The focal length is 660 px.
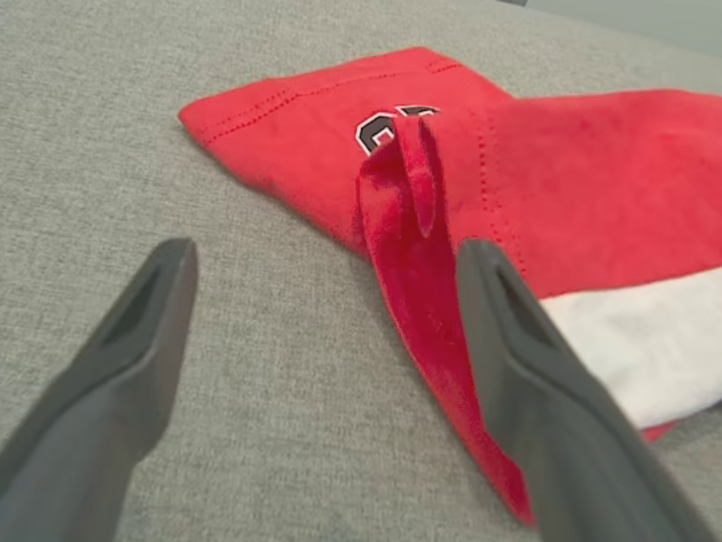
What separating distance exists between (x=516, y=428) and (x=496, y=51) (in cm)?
28.9

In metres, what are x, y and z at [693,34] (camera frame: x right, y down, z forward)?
(0.385, -0.276, 0.768)

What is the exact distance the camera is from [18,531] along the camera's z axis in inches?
2.41

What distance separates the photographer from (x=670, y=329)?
0.18 meters

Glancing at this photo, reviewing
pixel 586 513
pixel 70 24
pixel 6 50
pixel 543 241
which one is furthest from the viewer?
pixel 70 24

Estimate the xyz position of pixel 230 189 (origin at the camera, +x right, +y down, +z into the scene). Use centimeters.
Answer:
(-4.3, -2.7, 21.2)

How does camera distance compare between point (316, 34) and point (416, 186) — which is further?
point (316, 34)

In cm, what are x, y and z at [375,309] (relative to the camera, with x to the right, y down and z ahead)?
(0.4, 1.1, 19.6)

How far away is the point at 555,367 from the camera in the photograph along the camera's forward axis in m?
0.08

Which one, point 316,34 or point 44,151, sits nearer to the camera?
point 44,151

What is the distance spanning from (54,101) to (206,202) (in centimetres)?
7.2

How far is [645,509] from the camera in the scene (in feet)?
0.22

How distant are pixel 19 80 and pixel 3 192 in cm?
5.9

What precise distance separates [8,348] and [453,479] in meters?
0.12

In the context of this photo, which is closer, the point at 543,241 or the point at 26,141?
the point at 543,241

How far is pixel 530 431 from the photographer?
0.08 meters

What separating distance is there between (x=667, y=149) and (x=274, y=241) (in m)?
0.13

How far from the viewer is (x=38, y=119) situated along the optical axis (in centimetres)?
21.1

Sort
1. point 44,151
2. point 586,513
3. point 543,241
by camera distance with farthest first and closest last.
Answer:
point 44,151, point 543,241, point 586,513

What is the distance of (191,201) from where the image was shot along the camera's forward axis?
0.20 meters

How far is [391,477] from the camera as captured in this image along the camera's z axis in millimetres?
165

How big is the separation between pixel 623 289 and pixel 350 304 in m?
0.07

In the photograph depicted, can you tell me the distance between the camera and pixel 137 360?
0.258 feet
